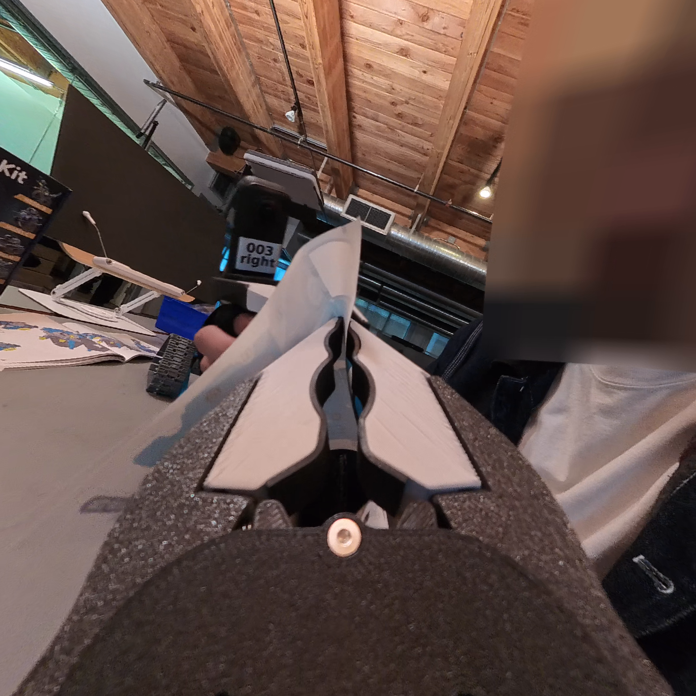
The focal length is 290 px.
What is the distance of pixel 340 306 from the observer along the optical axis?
0.419 feet

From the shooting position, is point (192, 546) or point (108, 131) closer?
point (192, 546)

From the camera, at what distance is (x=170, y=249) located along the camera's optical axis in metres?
0.74

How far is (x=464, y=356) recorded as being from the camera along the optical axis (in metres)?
0.42

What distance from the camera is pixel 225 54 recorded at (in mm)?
3051

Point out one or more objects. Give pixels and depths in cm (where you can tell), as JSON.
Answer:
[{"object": "white folding stand", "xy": [113, 278]}, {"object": "dark box", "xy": [22, 211], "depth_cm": 43.0}, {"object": "open instruction booklet", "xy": [75, 339], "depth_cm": 43.3}, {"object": "blue bin", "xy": [181, 312], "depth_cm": 88.8}, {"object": "white sticker sheet", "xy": [301, 301], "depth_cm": 12.8}, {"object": "grey table", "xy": [56, 433], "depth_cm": 24.9}]

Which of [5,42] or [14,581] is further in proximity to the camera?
[5,42]

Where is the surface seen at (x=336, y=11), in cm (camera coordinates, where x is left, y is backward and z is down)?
(9.1, -241.2, -278.0)

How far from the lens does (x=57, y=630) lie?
129 mm

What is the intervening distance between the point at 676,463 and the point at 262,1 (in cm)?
418.3

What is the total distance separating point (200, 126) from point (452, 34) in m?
3.99

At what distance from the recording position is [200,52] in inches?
137.96

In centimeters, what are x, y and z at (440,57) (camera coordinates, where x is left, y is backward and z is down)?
(-76.8, -242.1, -240.9)

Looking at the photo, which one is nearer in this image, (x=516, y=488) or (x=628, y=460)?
(x=516, y=488)

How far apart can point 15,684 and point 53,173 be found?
0.70 metres

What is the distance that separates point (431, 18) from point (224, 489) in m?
3.36

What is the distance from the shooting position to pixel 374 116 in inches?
128.78

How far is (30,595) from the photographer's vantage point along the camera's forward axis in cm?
13.6
